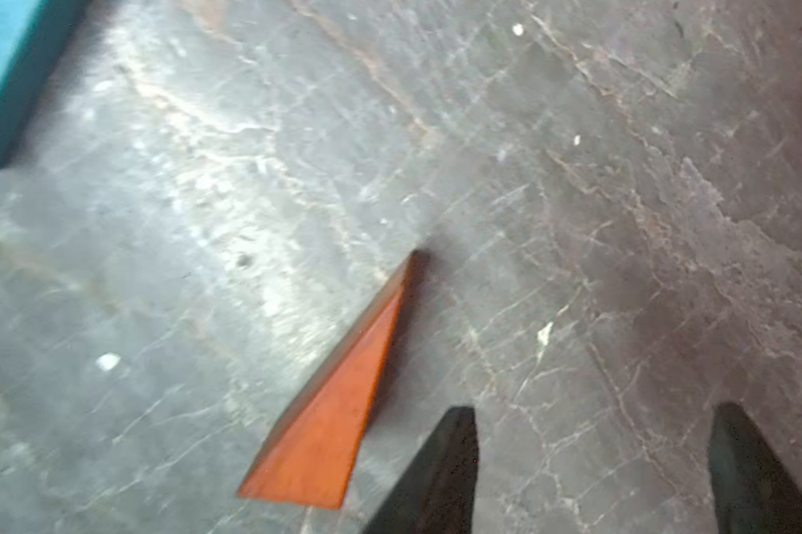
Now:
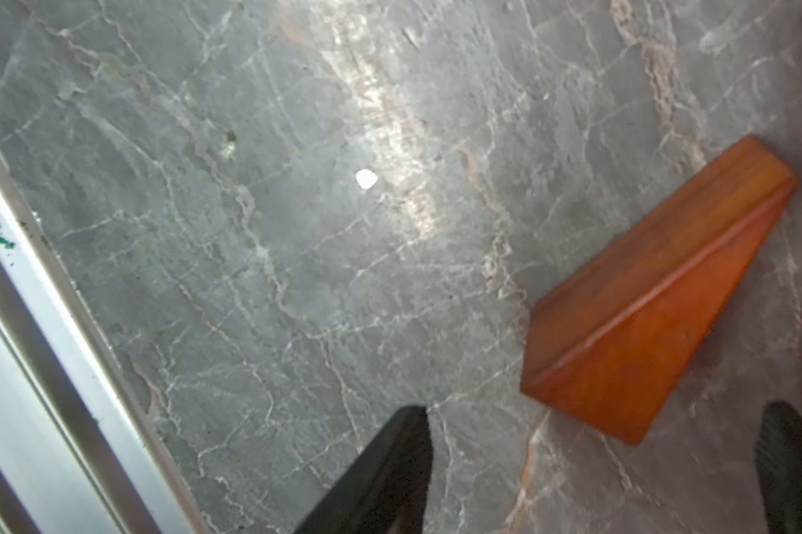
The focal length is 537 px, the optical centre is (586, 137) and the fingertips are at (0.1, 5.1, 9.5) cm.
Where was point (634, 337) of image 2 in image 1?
[315, 427]
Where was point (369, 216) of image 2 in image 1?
[116, 390]
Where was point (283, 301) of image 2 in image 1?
[48, 485]
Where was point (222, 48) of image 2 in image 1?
out of view
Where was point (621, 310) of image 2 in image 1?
[304, 409]
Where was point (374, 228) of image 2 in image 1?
[123, 399]
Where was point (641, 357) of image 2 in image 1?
[324, 440]
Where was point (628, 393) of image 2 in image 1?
[321, 471]
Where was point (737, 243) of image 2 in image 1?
[377, 331]
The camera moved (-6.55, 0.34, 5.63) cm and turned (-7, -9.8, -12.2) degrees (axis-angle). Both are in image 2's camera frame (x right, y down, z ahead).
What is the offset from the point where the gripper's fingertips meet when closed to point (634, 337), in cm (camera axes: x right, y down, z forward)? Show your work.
Same point in image 1: (315, 427)
Lens distortion: small
Without the rotation = (315, 427) rotated by (7, 9.8, 12.2) degrees = (390, 284)
Shift in x = 390 - 634 = -244 px
Pixels from centre = 390 - 586 = -196 px
Depth = (focal length * move right - pixels from centre * move ahead) / shift = (537 * (-6.55) - (-196) * 5.63) / (-244) = (-3517.35 - (-1103.48)) / (-244) = -2413.87 / (-244) = 9.9 cm
Right of the camera: about 0.9 cm
Down from the camera: about 3.4 cm
From the fingertips = (right, down, depth) - fingertips = (0.9, 3.4, 9.9) - (0.1, 5.1, 9.5) = (0.8, -1.7, 0.4) cm
Between the fingers? maybe
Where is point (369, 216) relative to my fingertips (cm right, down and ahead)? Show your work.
Same point in image 1: (116, 390)
Lens distortion: small
Without the rotation = (116, 390) rotated by (7, 9.8, 12.2) degrees = (242, 211)
Shift in x = 242 - 369 = -127 px
Pixels from centre = 242 - 586 = -344 px
Depth = (focal length * move right - pixels from centre * move ahead) / shift = (537 * (-6.55) - (-344) * 5.63) / (-127) = (-3517.35 - (-1936.72)) / (-127) = -1580.63 / (-127) = 12.4 cm
Right of the camera = (x - centre x) * depth / focal length = (369 - 586) * 12.4 / 537 = -5.0 cm
Down from the camera = (y - centre y) * depth / focal length = (216 - 137) * 12.4 / 537 = 1.8 cm
From the fingertips = (right, down, depth) - fingertips = (-5.0, 1.8, 12.4) - (0.1, 5.1, 9.5) = (-5.1, -3.3, 2.9) cm
Between the fingers? no
